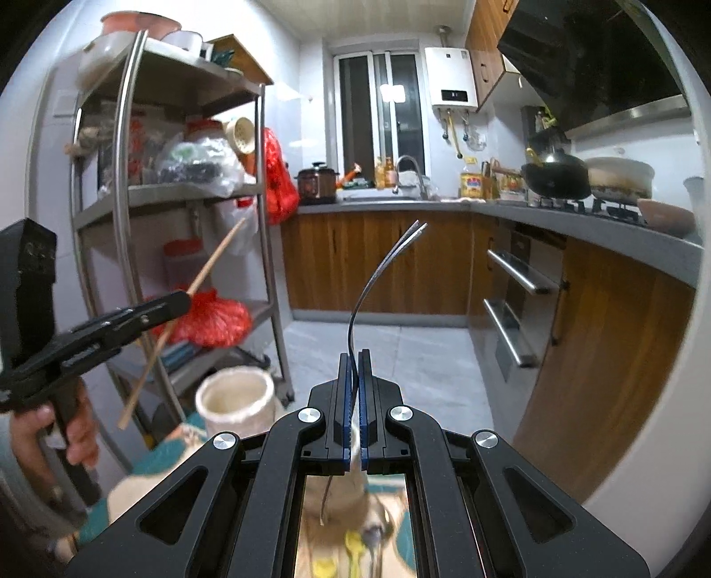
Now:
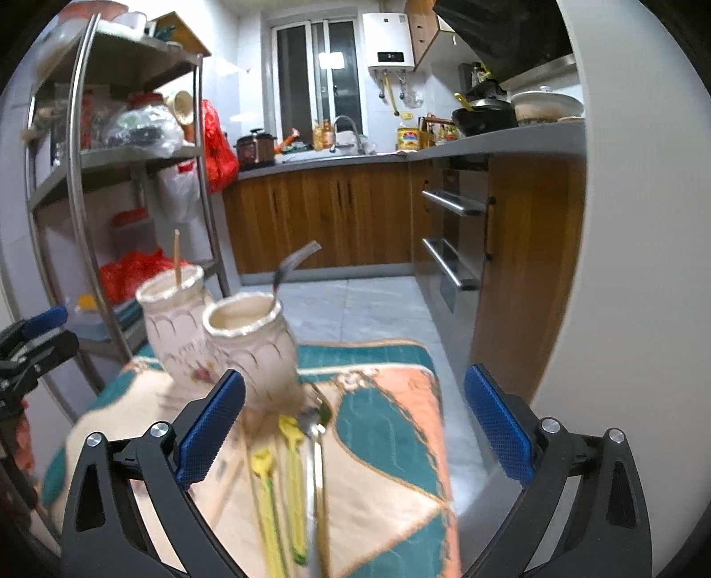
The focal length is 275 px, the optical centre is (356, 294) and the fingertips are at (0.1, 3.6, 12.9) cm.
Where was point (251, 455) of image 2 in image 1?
[314, 562]
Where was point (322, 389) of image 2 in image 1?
[386, 502]
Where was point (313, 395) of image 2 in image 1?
[377, 509]
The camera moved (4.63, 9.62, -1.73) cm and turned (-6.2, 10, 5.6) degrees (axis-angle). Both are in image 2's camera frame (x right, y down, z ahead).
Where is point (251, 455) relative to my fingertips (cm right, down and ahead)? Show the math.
Same point in image 1: (314, 562)
Lens distortion: too large to triangulate
Depth ≈ 20.0 cm
Right of the camera ≈ -9.3 cm
Down from the camera ≈ 14.4 cm
From the fingertips = (right, down, depth) − fingertips = (-9.3, 14.4, 20.0) − (0.1, 3.6, 12.9) = (-9.4, 10.8, 7.1) cm
Between the fingers? no
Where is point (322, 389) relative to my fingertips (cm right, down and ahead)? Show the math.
Same point in image 1: (386, 502)
Lens distortion: too large to triangulate
Depth ≈ 28.0 cm
Right of the camera ≈ -3.6 cm
Down from the camera ≈ 10.2 cm
From the fingertips = (right, down, depth) − fingertips = (-3.6, 10.2, 28.0) − (0.1, 3.6, 12.9) = (-3.7, 6.6, 15.1) cm
Between the fingers? no
